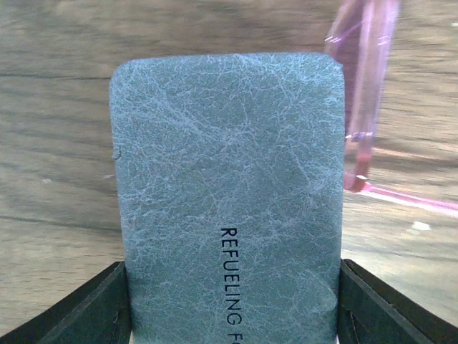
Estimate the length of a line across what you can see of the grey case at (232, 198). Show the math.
Actual size ≈ 6.3 cm
Opposite edges: (119, 198), (341, 198)
Apparent size = 341 − 119 = 222 px
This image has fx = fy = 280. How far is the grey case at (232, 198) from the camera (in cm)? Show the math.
Depth = focal length × actual size ÷ apparent size = 280 × 6.3 ÷ 222 = 7.9 cm
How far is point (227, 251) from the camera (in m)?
0.081
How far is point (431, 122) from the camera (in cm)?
12.3
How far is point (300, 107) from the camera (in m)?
0.074
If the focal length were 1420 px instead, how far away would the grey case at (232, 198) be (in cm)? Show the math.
Depth = focal length × actual size ÷ apparent size = 1420 × 6.3 ÷ 222 = 40.3 cm
